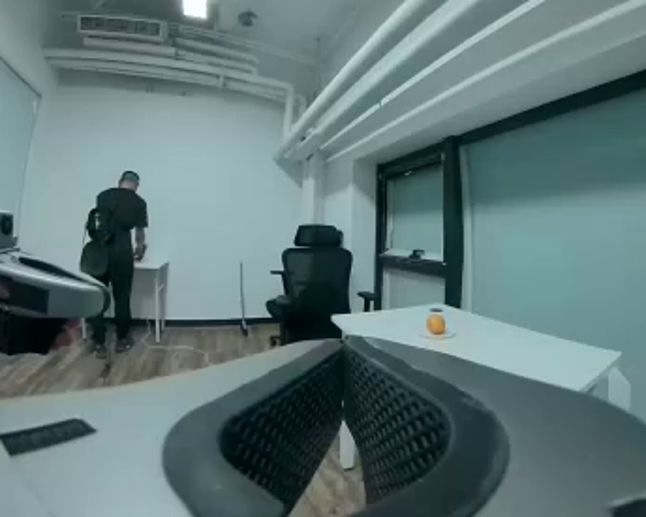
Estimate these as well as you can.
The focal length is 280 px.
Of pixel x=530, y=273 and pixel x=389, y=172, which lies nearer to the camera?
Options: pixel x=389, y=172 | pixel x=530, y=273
pixel x=530, y=273
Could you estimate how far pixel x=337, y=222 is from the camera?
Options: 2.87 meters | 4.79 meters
2.87 meters
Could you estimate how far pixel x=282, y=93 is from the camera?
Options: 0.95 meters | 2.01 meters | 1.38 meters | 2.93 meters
2.93 meters
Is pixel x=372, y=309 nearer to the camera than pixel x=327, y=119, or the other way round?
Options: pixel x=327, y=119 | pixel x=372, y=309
pixel x=327, y=119
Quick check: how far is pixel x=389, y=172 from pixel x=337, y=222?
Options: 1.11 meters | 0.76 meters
0.76 meters
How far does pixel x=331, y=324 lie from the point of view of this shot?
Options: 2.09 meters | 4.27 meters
2.09 meters
